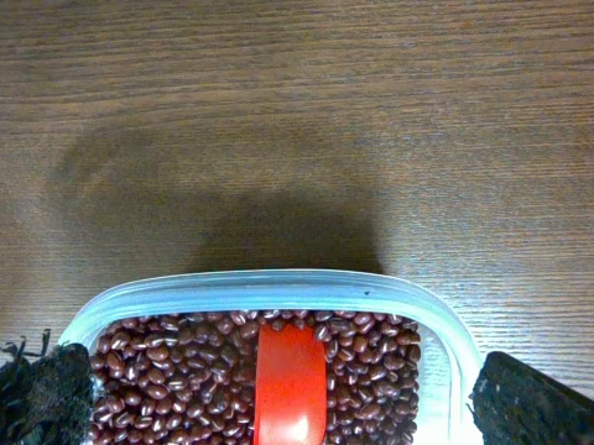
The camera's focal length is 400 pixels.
<question>How far must I push the gripper forward so the fingertips line up with the red scoop at <291, 362>? In cm, please. Return JSON.</question>
<answer>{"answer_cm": 5.2}</answer>
<question>Gripper pointing at the red scoop at <291, 362> with under 3 centimetres of offset from its axis? Return JSON.</question>
<answer>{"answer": false}</answer>
